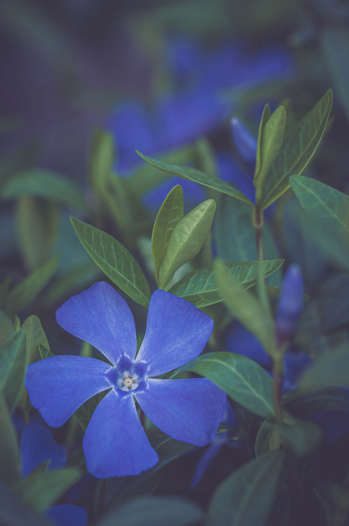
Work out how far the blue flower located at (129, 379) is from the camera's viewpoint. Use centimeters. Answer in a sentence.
From the lens, the blue flower located at (129, 379) is about 8.0 cm away.

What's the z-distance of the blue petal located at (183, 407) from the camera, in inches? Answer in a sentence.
Along the camera's viewing axis, the blue petal located at (183, 407) is 2.9 in out.

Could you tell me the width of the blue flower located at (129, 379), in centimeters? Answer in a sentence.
The width across the blue flower located at (129, 379) works out to 3.0 cm.

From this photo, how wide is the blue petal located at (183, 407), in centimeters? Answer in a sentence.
Width-wise, the blue petal located at (183, 407) comes in at 0.9 cm.

